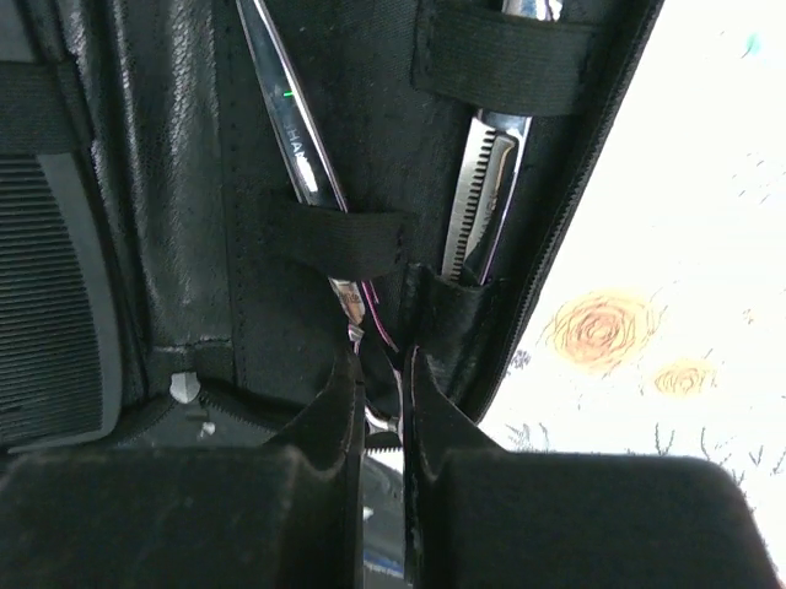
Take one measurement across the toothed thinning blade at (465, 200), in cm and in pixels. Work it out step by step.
Actual size: about 4.1 cm
Edges: (447, 278), (484, 124)
Apparent size = sqrt((484 - 447)^2 + (278 - 124)^2) = 158 px
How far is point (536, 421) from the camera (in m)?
0.192
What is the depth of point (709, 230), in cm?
13.8
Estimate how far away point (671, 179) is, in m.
0.129
